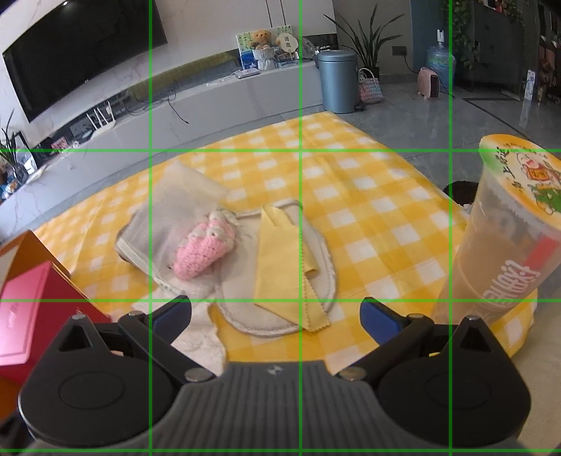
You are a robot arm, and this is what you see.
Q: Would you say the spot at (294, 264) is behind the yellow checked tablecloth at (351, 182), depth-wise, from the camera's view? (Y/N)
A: N.
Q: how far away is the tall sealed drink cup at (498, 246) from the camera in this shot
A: Approx. 4.1 inches.
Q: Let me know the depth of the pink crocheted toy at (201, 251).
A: Approx. 10.2 inches.
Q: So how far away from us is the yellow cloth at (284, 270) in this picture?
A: Approx. 10.6 inches.
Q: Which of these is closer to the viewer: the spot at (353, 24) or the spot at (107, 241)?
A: The spot at (107, 241).
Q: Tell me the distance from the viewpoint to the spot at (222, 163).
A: Approx. 18.9 inches.
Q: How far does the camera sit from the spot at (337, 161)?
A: Approx. 16.3 inches.
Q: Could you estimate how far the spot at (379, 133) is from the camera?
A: Approx. 50.7 inches.
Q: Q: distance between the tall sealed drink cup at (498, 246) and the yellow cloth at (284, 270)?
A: Approx. 7.9 inches.
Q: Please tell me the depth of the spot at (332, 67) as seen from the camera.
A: Approx. 51.3 inches.
